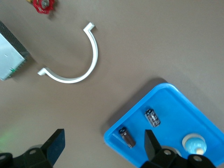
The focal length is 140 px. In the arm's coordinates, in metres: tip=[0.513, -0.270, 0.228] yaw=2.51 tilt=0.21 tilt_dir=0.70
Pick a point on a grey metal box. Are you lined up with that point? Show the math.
Grey metal box: pixel (10, 59)
Going straight down, the gripper lands at: (113, 83)
Gap right in the picture ≈ -0.259 m
Gap up in the picture ≈ 0.076 m
Picture right, in the arm's axes = (cos(yaw), sin(yaw)) = (cos(2.51), sin(2.51)) = (-0.807, 0.590)
Picture up, in the arm's axes = (-sin(yaw), cos(yaw)) = (-0.590, -0.807)
Move = gap right × picture right + gap up × picture up = -0.259 × (-0.807, 0.590) + 0.076 × (-0.590, -0.807) = (0.164, -0.214) m
Goal = tip + move = (0.513, -0.270) + (0.164, -0.214) = (0.677, -0.484) m
Distance to move = √(0.164² + (-0.214)²) = 0.270 m
Lined up (within 0.02 m)? 0.270 ≥ 0.02, so no
